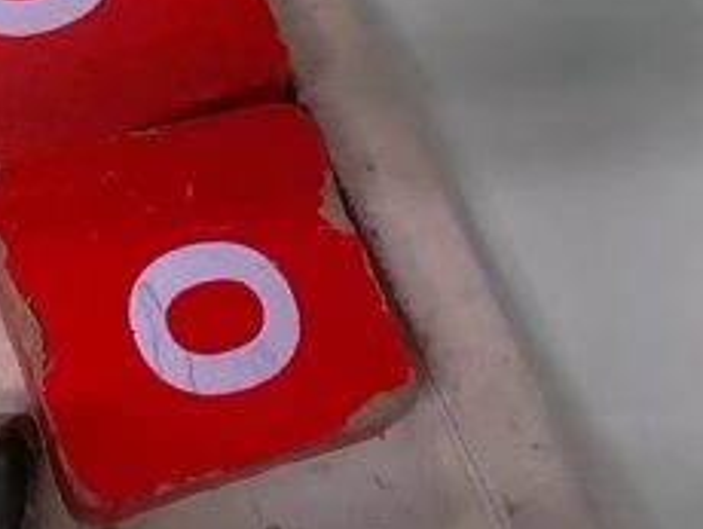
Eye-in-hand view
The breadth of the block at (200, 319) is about 32 mm.
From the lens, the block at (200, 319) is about 105 mm away.
